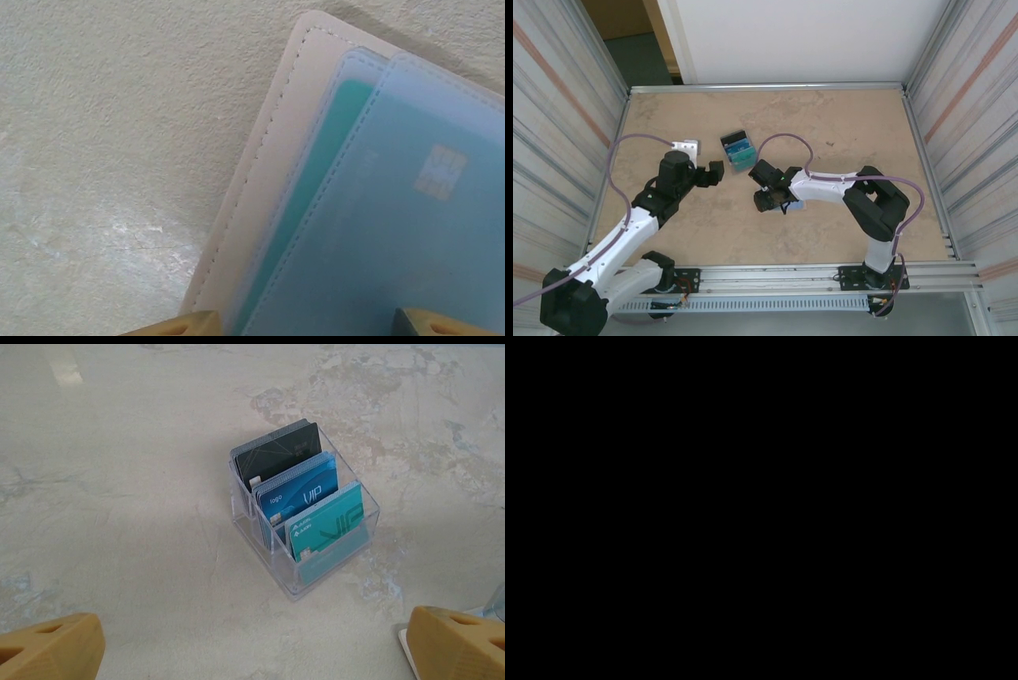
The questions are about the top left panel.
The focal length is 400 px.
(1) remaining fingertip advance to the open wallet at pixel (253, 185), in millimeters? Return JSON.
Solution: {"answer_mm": 18}
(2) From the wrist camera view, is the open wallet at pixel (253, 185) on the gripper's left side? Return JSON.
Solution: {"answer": true}
